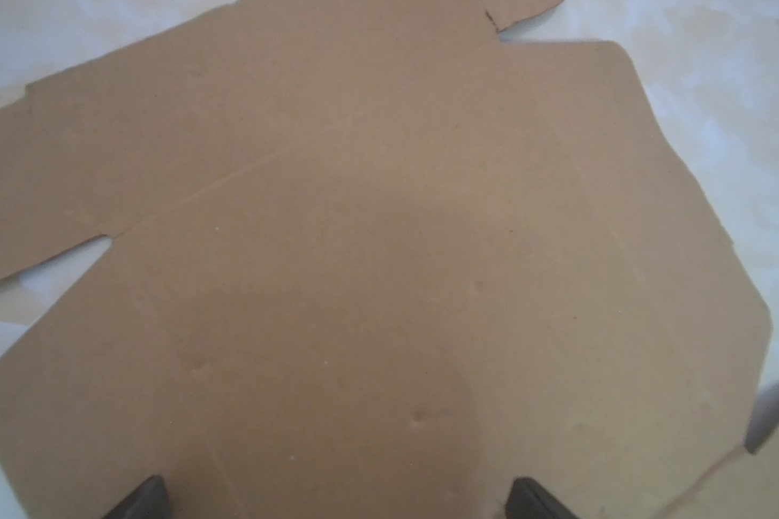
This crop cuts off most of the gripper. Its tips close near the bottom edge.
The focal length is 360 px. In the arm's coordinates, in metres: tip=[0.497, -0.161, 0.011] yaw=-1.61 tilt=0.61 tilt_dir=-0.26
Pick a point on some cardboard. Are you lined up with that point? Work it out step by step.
Cardboard: pixel (387, 310)
Spot straight below the gripper: (331, 494)
Offset right in the image ≈ 0.016 m
Offset up in the image ≈ 0.047 m
Image right, in the arm's axes = (cos(yaw), sin(yaw)) = (cos(-1.61), sin(-1.61)) = (-0.039, -0.999)
Image up, in the arm's axes = (-sin(yaw), cos(yaw)) = (0.999, -0.039)
Move = offset right × image right + offset up × image up = 0.016 × (-0.039, -0.999) + 0.047 × (0.999, -0.039) = (0.046, -0.018) m
Target = tip + move = (0.497, -0.161) + (0.046, -0.018) = (0.543, -0.179) m
Distance to move = √(0.046² + (-0.018)²) = 0.049 m
Lined up (within 0.02 m)? 0.049 ≥ 0.02, so no
